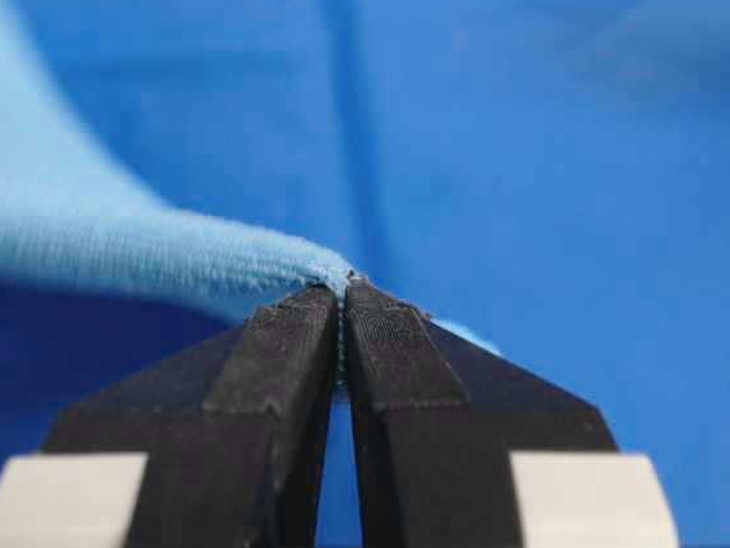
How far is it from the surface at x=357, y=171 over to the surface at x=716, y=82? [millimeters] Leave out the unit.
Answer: 158
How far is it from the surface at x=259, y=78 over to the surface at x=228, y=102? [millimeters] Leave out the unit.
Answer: 17
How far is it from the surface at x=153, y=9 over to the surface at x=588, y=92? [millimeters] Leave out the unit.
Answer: 189
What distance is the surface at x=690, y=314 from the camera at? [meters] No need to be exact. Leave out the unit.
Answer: 0.33
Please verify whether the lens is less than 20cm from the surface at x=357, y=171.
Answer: nope
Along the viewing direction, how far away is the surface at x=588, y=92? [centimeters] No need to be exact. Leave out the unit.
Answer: 35
